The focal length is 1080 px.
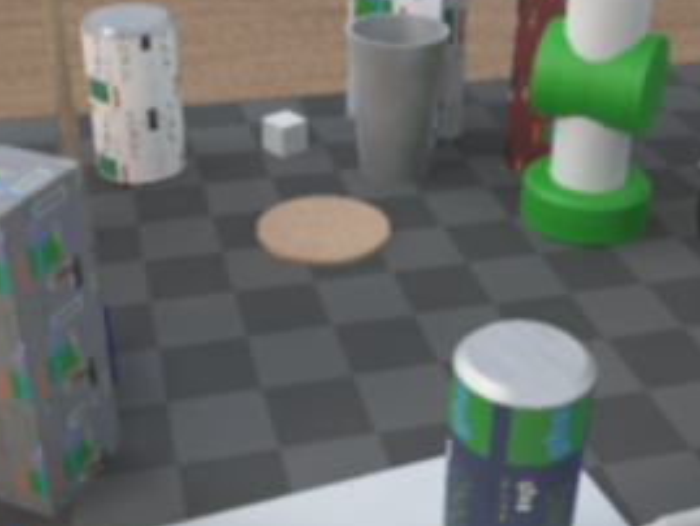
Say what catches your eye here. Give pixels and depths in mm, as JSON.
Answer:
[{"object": "can", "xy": [511, 480], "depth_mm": 397}]

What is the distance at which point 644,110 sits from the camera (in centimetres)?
69.7

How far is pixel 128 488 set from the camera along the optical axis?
1.746 ft

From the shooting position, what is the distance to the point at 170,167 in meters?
0.82

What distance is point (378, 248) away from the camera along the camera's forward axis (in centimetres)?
73.5

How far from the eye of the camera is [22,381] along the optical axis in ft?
1.56

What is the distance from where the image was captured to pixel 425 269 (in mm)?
714

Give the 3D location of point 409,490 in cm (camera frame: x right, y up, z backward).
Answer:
(3.0, -11.2, -53.0)

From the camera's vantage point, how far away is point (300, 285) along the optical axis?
2.284ft

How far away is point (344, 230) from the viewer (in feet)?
2.46
